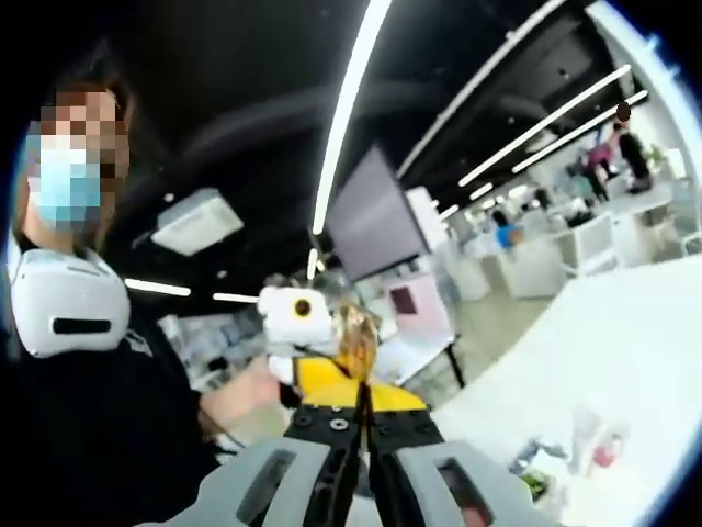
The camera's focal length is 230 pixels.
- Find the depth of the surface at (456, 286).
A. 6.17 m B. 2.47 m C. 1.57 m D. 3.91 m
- D
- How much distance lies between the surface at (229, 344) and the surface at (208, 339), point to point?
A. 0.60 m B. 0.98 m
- A
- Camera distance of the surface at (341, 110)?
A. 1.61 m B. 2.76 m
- A
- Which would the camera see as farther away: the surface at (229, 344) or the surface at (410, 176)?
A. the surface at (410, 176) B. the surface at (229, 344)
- B
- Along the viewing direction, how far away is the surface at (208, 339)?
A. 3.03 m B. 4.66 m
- B
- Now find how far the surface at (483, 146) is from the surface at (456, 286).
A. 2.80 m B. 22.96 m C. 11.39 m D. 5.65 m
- A
